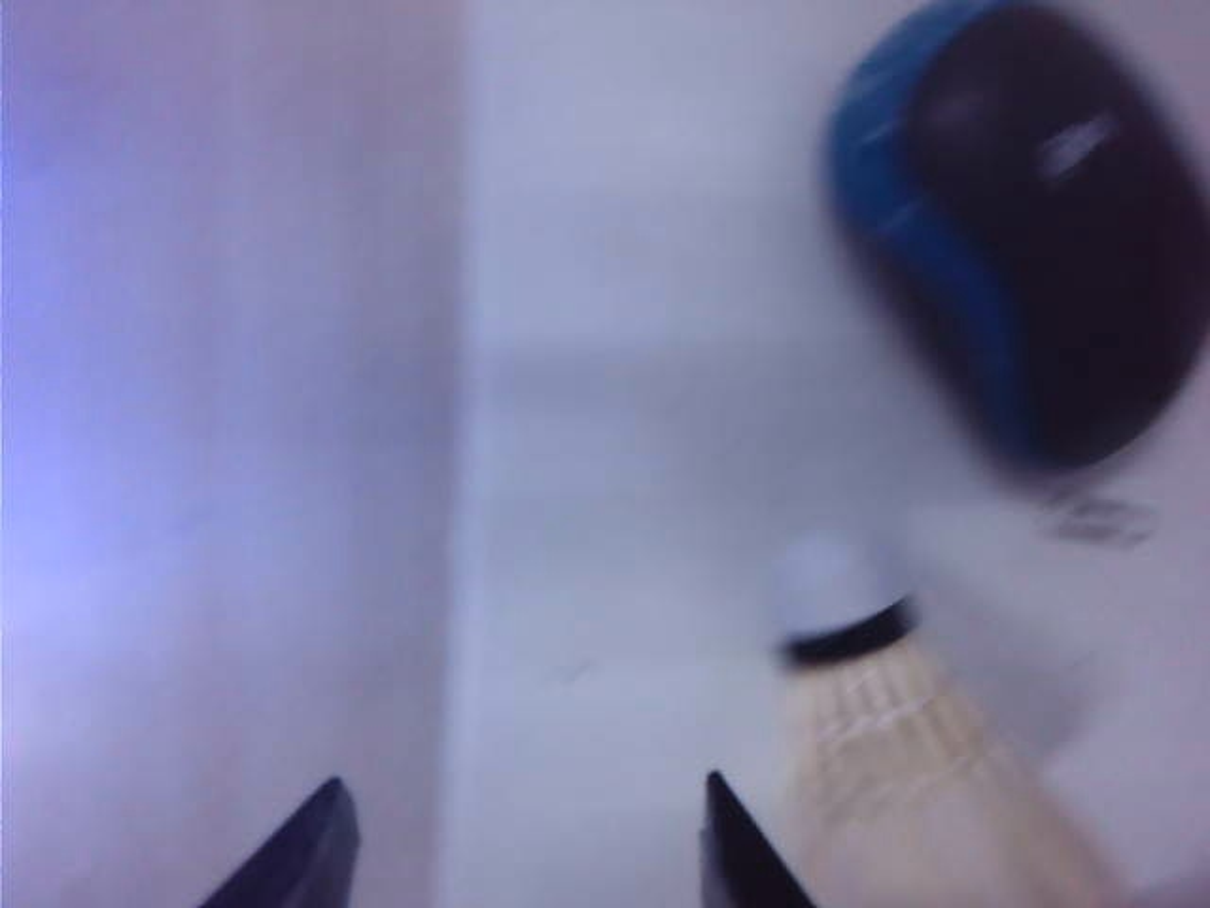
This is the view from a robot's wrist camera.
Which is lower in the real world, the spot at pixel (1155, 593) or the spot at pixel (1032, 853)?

The spot at pixel (1155, 593)

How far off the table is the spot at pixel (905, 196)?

0.028 meters

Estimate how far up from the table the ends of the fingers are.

0.082 meters

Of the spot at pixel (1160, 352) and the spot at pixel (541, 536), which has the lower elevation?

The spot at pixel (541, 536)

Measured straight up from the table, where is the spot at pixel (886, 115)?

0.026 meters

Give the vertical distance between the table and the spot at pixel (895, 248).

0.023 meters

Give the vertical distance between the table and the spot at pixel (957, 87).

0.031 meters

